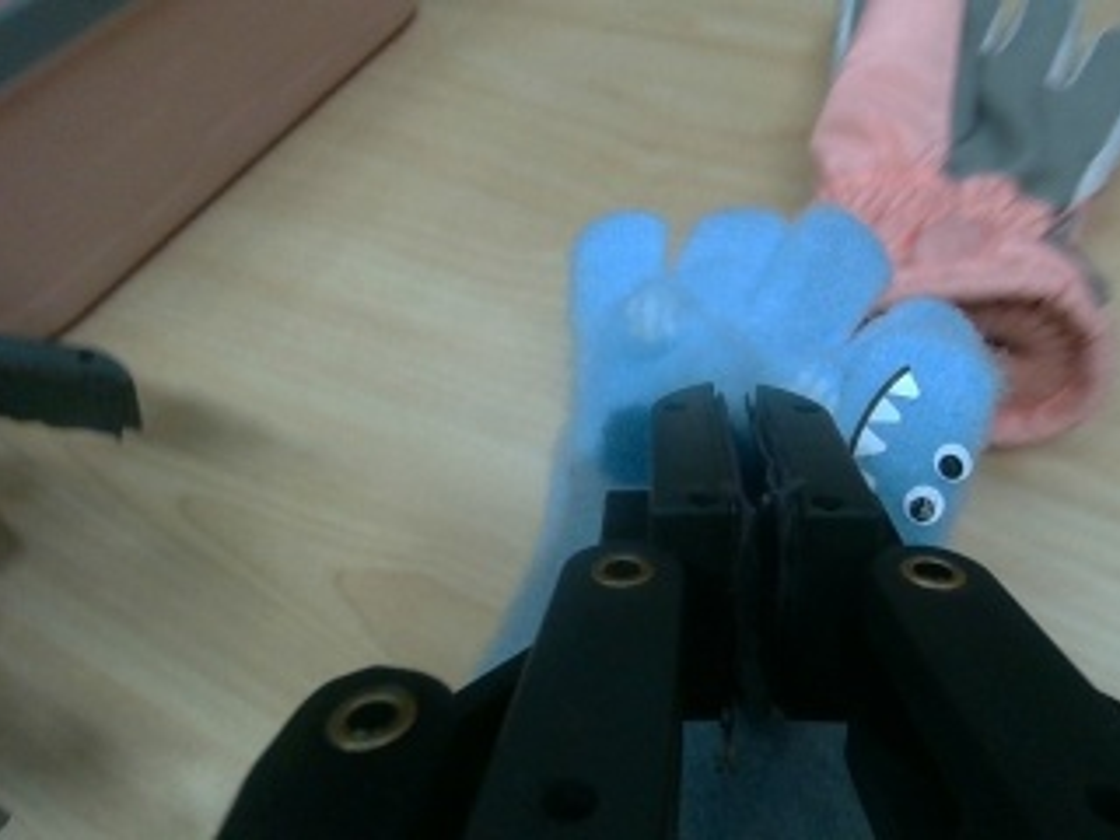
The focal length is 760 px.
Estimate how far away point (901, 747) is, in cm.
6.5
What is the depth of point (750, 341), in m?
0.128
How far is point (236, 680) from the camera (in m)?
0.194
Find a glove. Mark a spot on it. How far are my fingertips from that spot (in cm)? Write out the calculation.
Where the fingertips would meet: at (716, 463), depth: about 11.2 cm
Glove: at (974, 131), depth: about 23.4 cm
Ahead = object depth - fingertip depth = 23.4 - 11.2 = 12.2 cm
Right of the fingertips: about 8.9 cm
Down from the fingertips: about -9.6 cm
Distance = sqrt(ahead^2 + right^2 + down^2) = sqrt(12.2^2 + 8.9^2 + (-9.6)^2) = 17.9 cm
